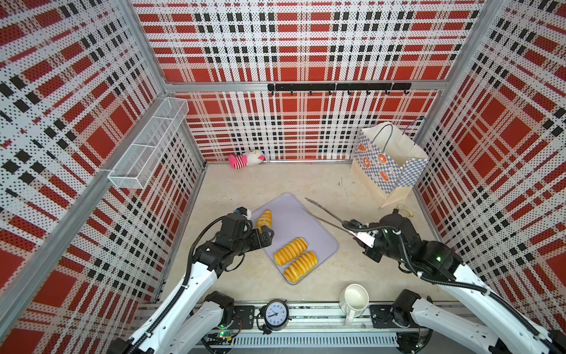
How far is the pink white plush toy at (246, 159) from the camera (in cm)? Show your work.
Physical span ≈ 18.7 cm
Edge pixels: (229, 163), (264, 155)
Span in the image = √((264 − 229)² + (163 − 155)²) = 36 px
Focal length ≈ 220 px
Distance = focal length × physical span ÷ span in the image = 220 × 18.7 ÷ 36 = 114.3 cm
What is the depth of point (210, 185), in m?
1.154
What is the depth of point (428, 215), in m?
1.070
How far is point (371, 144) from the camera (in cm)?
93.5
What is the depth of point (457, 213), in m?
0.892
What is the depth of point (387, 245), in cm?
57.8
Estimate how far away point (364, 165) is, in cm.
104.0
